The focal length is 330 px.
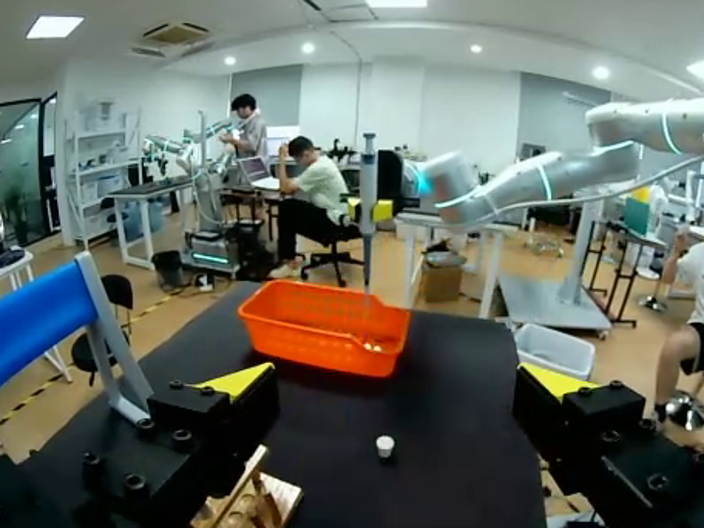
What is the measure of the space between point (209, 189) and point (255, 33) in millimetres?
2348

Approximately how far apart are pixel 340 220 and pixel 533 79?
4.203 m

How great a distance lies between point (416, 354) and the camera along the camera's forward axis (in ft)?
1.948

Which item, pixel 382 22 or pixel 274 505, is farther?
pixel 382 22

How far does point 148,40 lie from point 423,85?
414.6cm

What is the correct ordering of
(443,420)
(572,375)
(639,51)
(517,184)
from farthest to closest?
(639,51), (572,375), (517,184), (443,420)

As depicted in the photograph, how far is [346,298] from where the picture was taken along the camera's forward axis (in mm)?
647

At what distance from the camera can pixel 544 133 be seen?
4.291 m

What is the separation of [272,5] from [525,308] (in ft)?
12.066

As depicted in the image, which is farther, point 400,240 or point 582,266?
point 400,240

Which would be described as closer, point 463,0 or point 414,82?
point 463,0

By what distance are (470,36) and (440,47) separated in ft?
2.373

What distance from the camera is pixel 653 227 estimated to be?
2.645 metres

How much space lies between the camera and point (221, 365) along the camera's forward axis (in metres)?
0.546

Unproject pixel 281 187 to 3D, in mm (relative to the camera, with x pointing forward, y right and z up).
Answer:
(2405, -541, 571)

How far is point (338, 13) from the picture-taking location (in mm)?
2867

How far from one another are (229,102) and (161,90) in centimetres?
177.0

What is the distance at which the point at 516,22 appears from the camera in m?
2.440

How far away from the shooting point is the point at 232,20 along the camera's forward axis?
2845mm

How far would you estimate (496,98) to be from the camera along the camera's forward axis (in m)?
4.318

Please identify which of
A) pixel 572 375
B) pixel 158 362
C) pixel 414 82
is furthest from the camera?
pixel 414 82

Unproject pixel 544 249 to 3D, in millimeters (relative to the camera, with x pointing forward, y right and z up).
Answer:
(3547, 2357, 162)

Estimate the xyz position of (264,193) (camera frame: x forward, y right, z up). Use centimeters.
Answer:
(239.3, -67.0, 52.3)
